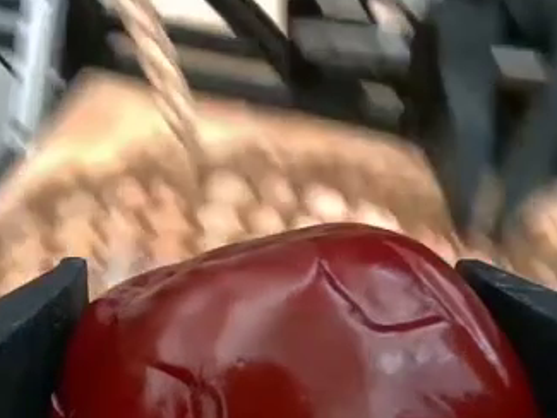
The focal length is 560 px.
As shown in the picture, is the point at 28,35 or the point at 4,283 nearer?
the point at 4,283

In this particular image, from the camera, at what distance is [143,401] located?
0.238ft

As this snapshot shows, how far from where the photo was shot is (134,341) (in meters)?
0.077

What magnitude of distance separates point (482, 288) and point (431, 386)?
30 millimetres

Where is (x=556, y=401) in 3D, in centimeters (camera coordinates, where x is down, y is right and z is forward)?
(2.8, 4.0, 8.5)

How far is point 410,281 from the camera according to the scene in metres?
0.084

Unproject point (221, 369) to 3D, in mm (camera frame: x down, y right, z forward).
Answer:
(21, -8, 73)

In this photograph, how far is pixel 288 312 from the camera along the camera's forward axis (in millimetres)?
77

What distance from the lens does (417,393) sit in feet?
0.250

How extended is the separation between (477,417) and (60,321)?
0.064m

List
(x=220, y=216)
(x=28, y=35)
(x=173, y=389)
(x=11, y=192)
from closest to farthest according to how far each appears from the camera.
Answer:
(x=173, y=389)
(x=11, y=192)
(x=220, y=216)
(x=28, y=35)

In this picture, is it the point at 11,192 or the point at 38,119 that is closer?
the point at 11,192

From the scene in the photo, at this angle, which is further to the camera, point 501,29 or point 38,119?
point 38,119

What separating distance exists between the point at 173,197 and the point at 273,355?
0.172 metres

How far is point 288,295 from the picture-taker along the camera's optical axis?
7.9 cm

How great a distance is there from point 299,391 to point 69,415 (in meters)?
0.035

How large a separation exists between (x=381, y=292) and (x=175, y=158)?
14.1cm

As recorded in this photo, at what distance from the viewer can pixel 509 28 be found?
19.2 centimetres

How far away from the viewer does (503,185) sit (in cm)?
17.3

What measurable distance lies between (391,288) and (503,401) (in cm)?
2.1

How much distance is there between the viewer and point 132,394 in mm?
73

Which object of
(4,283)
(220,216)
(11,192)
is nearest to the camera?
(11,192)

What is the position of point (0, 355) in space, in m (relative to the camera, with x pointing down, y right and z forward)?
(0.019, -0.036, 0.070)
